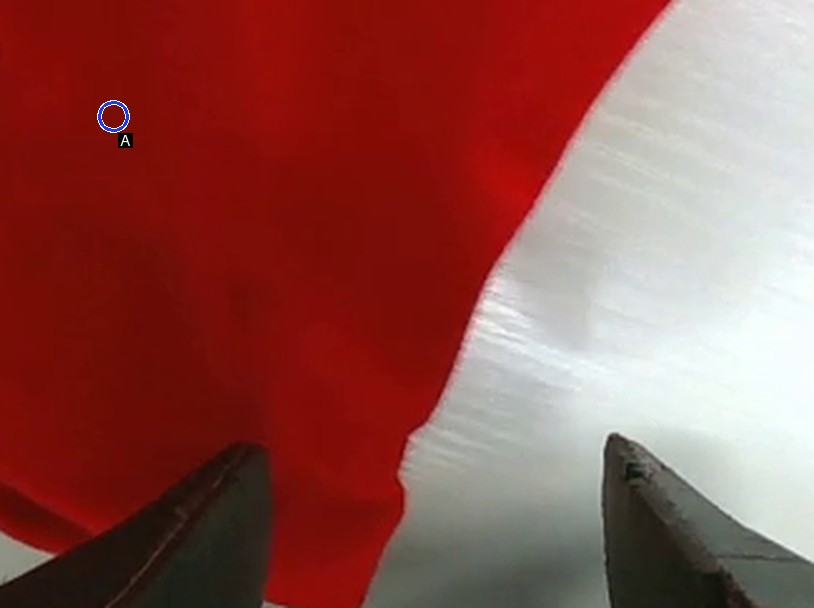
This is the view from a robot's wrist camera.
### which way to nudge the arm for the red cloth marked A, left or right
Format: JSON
{"result": "left"}

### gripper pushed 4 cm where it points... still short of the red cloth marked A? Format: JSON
{"result": false}

